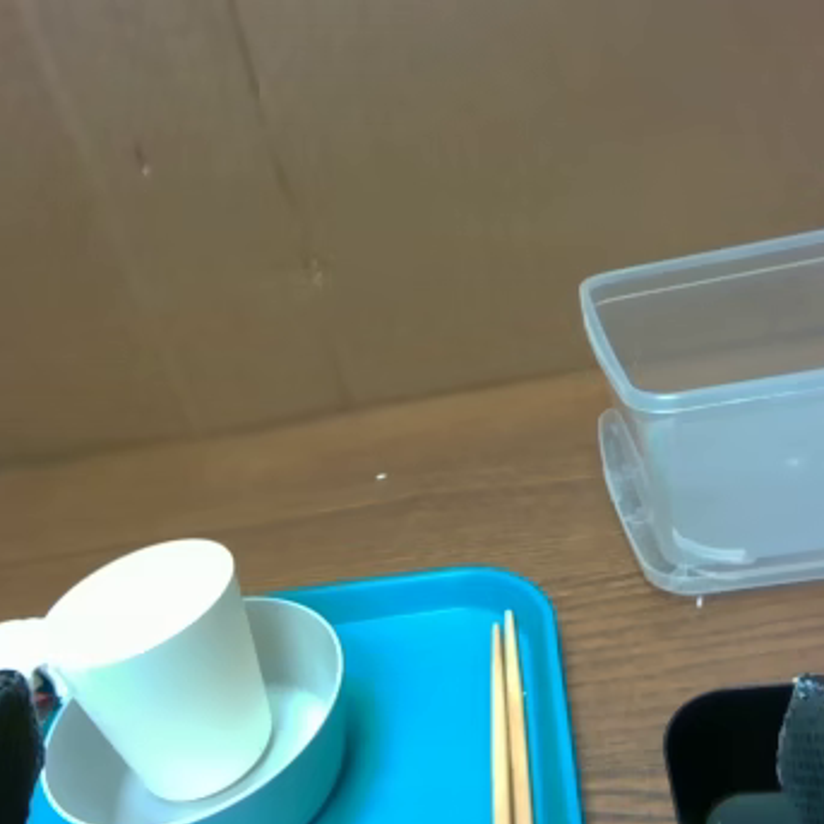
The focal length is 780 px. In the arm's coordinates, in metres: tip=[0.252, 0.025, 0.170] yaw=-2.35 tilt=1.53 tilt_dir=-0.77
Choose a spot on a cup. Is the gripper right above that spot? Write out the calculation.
Cup: at (154, 661)
Spot straight below the gripper: below the image
Error right in the image: about -0.115 m
Error up in the image: about 0.138 m
Image right, in the arm's axes = (cos(yaw), sin(yaw)) = (cos(-2.35), sin(-2.35)) = (-0.703, -0.711)
Image up, in the arm's axes = (-sin(yaw), cos(yaw)) = (0.711, -0.703)
Move = error right * image right + error up * image up = -0.115 * (-0.703, -0.711) + 0.138 * (0.711, -0.703) = (0.179, -0.015) m
Target = tip + move = (0.252, 0.025) + (0.179, -0.015) = (0.431, 0.010) m
Distance to move = sqrt(0.179^2 + (-0.015)^2) = 0.180 m
Lined up (within 0.02 m)? 0.180 >= 0.02, so no
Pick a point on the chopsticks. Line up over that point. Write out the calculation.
Chopsticks: at (512, 748)
Spot straight below the gripper: below the image
Error right in the image: about 0.000 m
Error up in the image: about 0.148 m
Image right, in the arm's axes = (cos(yaw), sin(yaw)) = (cos(-2.35), sin(-2.35)) = (-0.703, -0.711)
Image up, in the arm's axes = (-sin(yaw), cos(yaw)) = (0.711, -0.703)
Move = error right * image right + error up * image up = 0.000 * (-0.703, -0.711) + 0.148 * (0.711, -0.703) = (0.105, -0.104) m
Target = tip + move = (0.252, 0.025) + (0.105, -0.104) = (0.357, -0.079) m
Distance to move = sqrt(0.105^2 + (-0.104)^2) = 0.148 m
Lined up before the move (within 0.02 m)? 0.148 >= 0.02, so no
